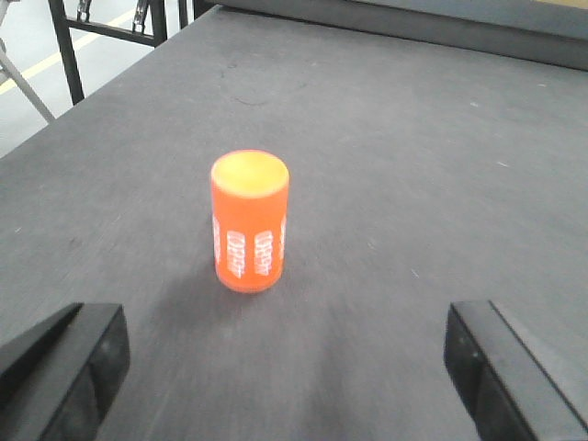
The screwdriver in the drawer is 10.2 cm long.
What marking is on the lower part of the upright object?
pale, whitish vertical patches
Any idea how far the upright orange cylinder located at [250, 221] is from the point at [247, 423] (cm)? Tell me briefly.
About 10.3 centimeters apart.
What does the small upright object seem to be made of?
It seems to be made of smooth, slightly shiny plastic.
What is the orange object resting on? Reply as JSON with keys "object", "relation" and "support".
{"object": "orange cylinder", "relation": "on", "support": "dark grey surface"}
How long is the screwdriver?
The screwdriver is 10.2 cm long.
